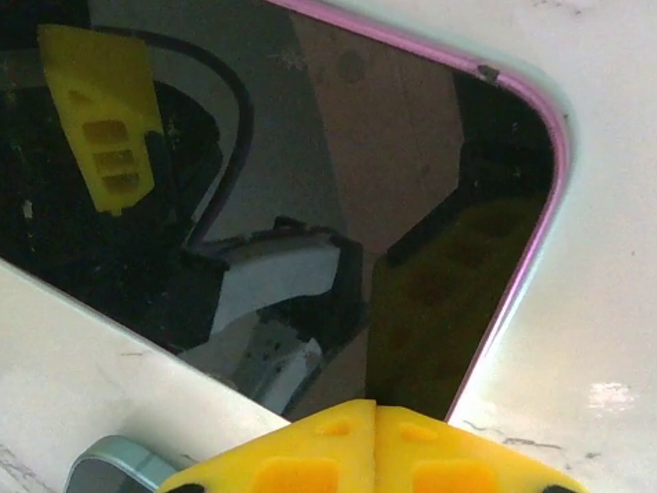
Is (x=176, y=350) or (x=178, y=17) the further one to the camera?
(x=176, y=350)

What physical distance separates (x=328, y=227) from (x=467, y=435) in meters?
0.038

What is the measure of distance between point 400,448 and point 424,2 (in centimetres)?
6.1

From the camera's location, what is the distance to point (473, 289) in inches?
3.19

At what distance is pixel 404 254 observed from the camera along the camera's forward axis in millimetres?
84

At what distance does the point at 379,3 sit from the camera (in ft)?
0.238

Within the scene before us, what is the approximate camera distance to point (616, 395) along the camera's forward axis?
0.080 meters

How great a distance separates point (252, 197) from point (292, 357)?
0.030 metres

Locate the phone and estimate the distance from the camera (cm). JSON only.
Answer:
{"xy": [277, 163], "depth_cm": 8.9}

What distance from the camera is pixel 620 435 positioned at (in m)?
0.081

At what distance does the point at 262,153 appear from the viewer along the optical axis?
90 mm

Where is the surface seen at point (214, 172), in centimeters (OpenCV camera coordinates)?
(-2.0, -1.3, 9.5)

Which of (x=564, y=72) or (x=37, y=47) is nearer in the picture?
(x=564, y=72)

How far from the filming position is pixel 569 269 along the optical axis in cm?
7.6

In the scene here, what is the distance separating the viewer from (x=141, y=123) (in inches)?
3.89

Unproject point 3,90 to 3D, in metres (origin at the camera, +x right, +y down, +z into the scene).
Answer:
(-0.063, -0.030, 0.108)
